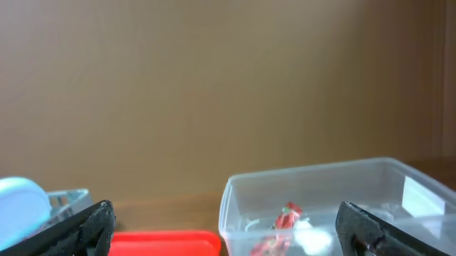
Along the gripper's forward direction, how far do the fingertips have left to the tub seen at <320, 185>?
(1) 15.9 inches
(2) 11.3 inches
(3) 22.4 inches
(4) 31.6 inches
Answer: (2)
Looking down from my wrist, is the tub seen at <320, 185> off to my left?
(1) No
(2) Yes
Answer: (1)
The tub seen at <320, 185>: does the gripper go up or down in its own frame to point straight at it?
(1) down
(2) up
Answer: (1)
